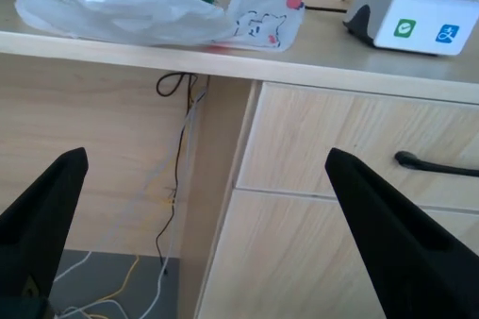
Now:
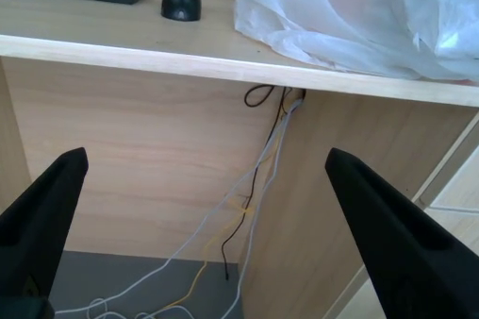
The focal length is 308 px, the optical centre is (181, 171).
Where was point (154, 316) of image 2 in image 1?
[83, 310]
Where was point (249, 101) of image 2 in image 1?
[161, 90]
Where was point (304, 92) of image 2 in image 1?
[208, 79]
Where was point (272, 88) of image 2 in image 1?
[181, 76]
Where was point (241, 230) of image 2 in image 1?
[175, 224]
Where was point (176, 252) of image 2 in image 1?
[115, 246]
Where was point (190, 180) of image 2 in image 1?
[116, 172]
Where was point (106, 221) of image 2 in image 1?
hidden
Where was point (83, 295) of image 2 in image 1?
hidden
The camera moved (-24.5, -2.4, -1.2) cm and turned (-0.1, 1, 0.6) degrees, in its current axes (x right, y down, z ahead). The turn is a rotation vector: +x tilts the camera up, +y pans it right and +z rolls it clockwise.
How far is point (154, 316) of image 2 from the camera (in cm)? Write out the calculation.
In image 1: (83, 310)
Lens distortion: small
Corrected for the turn = (83, 310) rotated by (0.1, -1, -0.6) degrees = (79, 311)
Parallax in x = 79 − 154 = -75 px
Pixels from centre = 79 − 181 = -102 px
Depth = (focal length × move right − pixels from centre × move ahead) ÷ parallax = (308 × (-24.5) − (-102) × (-1.2)) ÷ (-75) = (-7546 − 122.4) ÷ (-75) = -7668.4 ÷ (-75) = 102.2 cm
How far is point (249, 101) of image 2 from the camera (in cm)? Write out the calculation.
In image 1: (161, 90)
Lens distortion: small
Corrected for the turn = (161, 90) rotated by (0.1, -1, -0.6) degrees = (155, 90)
Parallax in x = 155 − 249 = -94 px
Pixels from centre = 155 − 181 = -26 px
Depth = (focal length × move right − pixels from centre × move ahead) ÷ parallax = (308 × (-24.5) − (-26) × (-1.2)) ÷ (-94) = (-7546 − 31.2) ÷ (-94) = -7577.2 ÷ (-94) = 80.6 cm
